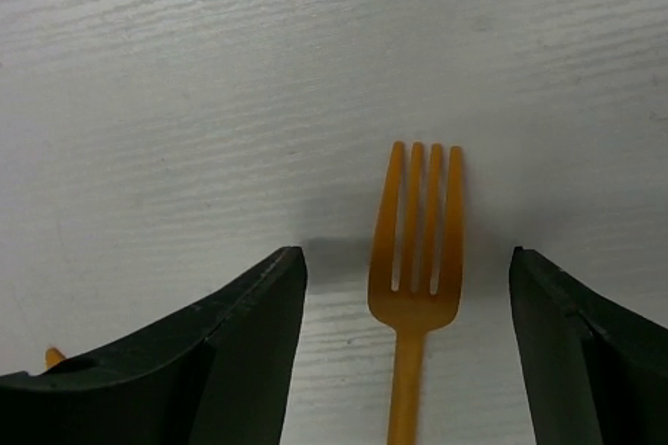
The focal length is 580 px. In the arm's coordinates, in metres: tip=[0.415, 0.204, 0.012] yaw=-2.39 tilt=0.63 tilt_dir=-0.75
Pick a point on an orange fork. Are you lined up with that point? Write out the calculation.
Orange fork: pixel (414, 286)
Going straight down, the gripper lands at: (405, 261)
Error right in the picture ≈ 0.002 m
Error up in the picture ≈ -0.003 m
Picture right, in the arm's axes = (cos(yaw), sin(yaw)) = (cos(-2.39), sin(-2.39)) = (-0.731, -0.683)
Picture up, in the arm's axes = (-sin(yaw), cos(yaw)) = (0.683, -0.731)
Move = error right * picture right + error up * picture up = 0.002 * (-0.731, -0.683) + (-0.003) * (0.683, -0.731) = (-0.004, 0.001) m
New position = tip + move = (0.415, 0.204) + (-0.004, 0.001) = (0.411, 0.205) m
Length of the move = sqrt((-0.004)^2 + 0.001^2) = 0.004 m
Lined up (within 0.02 m)? 0.004 < 0.02, so yes
